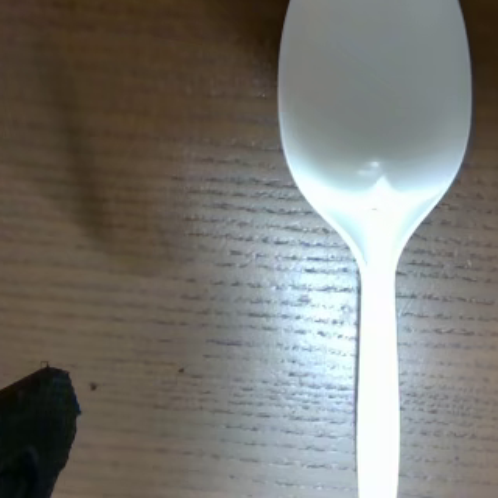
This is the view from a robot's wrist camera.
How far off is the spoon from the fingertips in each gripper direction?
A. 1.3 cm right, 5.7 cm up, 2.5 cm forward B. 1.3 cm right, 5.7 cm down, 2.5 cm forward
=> A.
